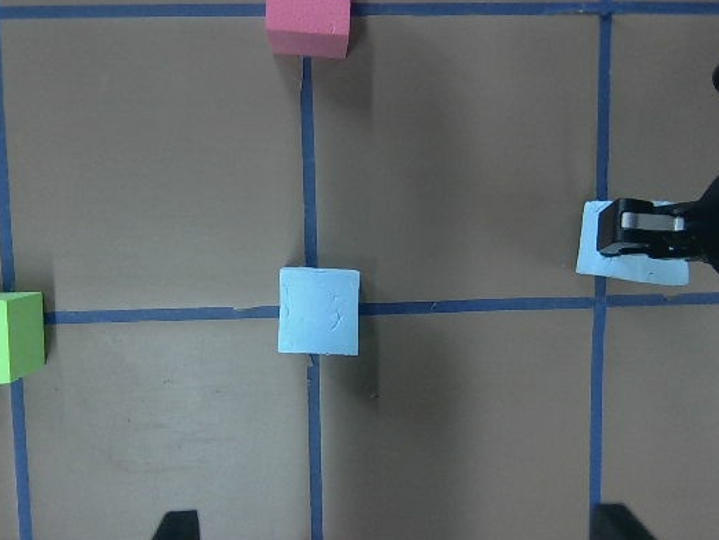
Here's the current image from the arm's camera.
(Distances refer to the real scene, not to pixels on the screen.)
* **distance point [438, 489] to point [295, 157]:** 301mm
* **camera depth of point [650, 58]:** 532mm
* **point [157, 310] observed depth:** 510mm
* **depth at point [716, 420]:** 553mm
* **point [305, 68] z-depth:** 510mm
